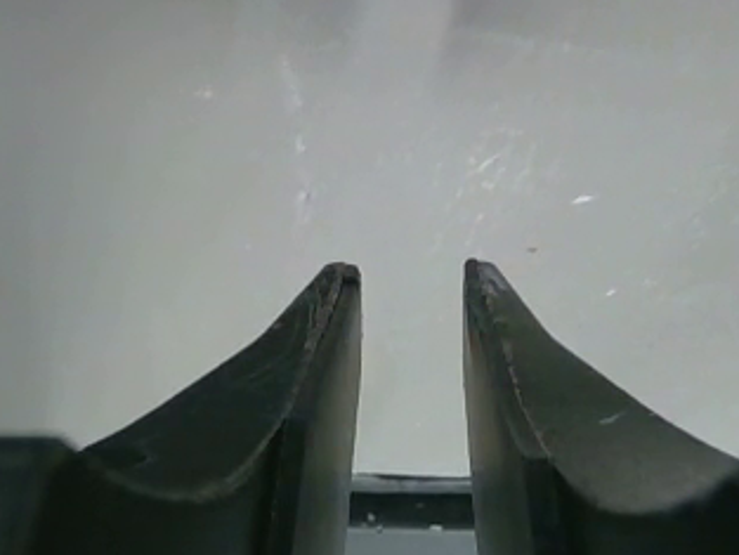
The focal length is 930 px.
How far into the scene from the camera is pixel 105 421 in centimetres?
28.5

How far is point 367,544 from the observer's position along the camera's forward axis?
36.2cm

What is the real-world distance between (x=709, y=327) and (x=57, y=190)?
0.579ft

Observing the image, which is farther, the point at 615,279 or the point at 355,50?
the point at 615,279

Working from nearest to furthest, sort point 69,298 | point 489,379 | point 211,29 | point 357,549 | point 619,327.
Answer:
1. point 489,379
2. point 211,29
3. point 69,298
4. point 619,327
5. point 357,549

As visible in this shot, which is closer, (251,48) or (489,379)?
(489,379)

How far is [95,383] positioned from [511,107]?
147mm

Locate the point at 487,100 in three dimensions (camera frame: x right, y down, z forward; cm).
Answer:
(2.4, -3.6, 18.6)

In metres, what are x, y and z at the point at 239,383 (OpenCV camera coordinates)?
(-0.013, 0.011, 0.096)

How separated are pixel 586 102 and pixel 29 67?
111 millimetres

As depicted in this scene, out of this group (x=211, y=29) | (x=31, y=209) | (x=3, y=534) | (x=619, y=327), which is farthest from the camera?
(x=619, y=327)

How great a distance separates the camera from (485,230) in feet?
0.723

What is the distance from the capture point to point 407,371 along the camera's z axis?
27.0 centimetres

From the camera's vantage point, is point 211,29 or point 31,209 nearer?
point 211,29

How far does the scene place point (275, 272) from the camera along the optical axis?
229 mm

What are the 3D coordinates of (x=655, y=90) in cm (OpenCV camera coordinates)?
(5.9, -3.9, 18.6)

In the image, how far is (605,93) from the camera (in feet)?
0.612

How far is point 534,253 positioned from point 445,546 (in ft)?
0.579

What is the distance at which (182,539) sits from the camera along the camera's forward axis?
49 millimetres

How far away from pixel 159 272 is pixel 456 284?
0.243 ft

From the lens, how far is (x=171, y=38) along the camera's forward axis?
170 millimetres

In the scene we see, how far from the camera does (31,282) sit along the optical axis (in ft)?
0.749

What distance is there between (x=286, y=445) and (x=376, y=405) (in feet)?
0.674
